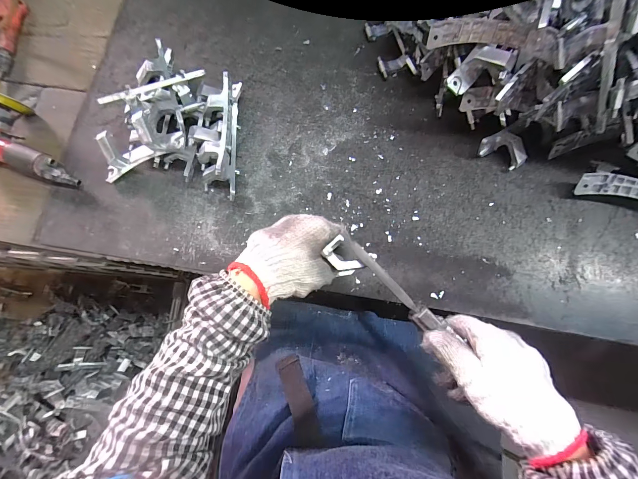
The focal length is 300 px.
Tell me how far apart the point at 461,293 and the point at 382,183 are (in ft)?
0.631

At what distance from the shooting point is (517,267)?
1.374 feet

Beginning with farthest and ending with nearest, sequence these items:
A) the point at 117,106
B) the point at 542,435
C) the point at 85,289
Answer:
the point at 85,289 → the point at 117,106 → the point at 542,435

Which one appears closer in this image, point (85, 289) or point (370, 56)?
point (370, 56)

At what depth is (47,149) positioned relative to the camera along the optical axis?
459 mm

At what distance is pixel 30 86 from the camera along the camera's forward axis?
1.674 feet

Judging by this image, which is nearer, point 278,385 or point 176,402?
point 176,402

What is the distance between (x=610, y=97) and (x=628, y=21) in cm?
7.2

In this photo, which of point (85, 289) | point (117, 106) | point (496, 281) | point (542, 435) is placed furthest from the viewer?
point (85, 289)

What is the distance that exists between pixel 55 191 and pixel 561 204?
0.748 m

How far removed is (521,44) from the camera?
0.358 meters

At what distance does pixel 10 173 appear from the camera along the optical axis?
1.515 ft

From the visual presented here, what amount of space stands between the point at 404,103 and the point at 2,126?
629 mm

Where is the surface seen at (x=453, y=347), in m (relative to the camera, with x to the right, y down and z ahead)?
(0.131, 0.105, 0.291)

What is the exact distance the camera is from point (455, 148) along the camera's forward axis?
45.6cm

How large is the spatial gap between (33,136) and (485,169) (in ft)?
2.311

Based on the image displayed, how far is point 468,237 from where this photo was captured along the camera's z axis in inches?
16.95

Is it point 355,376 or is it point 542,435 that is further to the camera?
point 355,376

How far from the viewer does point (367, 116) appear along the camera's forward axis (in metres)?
0.477

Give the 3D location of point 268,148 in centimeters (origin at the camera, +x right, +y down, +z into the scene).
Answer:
(-8.0, -14.2, 46.9)

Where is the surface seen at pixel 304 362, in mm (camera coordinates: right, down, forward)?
(-22, 182, 443)

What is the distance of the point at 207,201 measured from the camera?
458 millimetres

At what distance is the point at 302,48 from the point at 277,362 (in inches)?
20.29
